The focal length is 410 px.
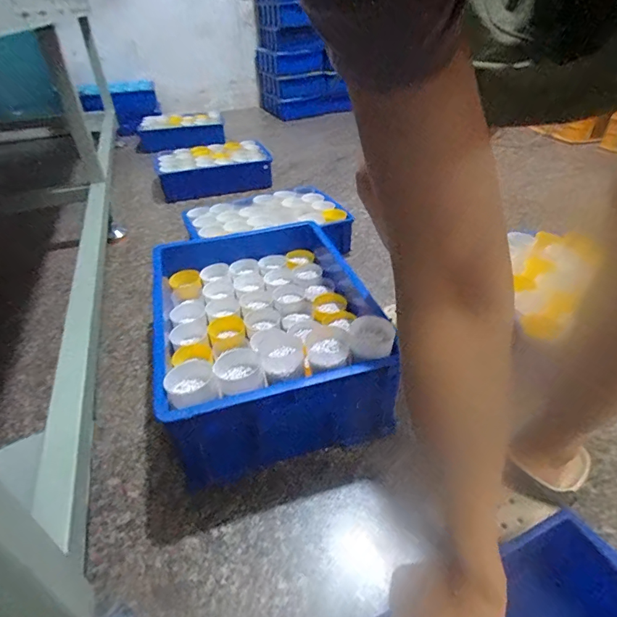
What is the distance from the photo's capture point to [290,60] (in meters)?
1.942

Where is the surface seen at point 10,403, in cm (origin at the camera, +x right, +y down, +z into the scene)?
(-51.5, 16.4, 71.6)

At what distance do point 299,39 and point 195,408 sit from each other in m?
1.950

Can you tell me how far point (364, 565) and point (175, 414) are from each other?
11.73 inches

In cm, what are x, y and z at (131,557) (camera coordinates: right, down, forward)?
(-22.6, 31.8, 52.9)

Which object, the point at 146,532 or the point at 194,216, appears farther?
the point at 194,216

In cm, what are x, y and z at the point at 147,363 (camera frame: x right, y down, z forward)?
(-31.6, 10.8, 81.1)

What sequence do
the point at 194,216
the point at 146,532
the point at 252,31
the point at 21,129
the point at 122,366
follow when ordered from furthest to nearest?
the point at 252,31 > the point at 21,129 > the point at 194,216 > the point at 122,366 > the point at 146,532

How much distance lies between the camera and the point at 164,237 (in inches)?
47.50

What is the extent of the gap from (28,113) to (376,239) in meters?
1.899

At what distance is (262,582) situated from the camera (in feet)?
1.645

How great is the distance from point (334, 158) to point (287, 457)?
132.7 cm

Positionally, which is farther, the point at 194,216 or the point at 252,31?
the point at 252,31

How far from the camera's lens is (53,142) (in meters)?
2.035

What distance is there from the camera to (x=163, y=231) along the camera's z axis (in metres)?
1.218

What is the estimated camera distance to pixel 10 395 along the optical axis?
72.7 cm

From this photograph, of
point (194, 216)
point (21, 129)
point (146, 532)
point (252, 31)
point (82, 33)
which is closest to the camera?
point (146, 532)

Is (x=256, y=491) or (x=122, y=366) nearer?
(x=256, y=491)

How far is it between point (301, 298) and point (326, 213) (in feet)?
1.109

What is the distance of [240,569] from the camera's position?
515 mm

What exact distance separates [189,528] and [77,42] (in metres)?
1.821

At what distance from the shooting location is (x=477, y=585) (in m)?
0.313

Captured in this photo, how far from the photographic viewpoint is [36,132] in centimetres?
190.2
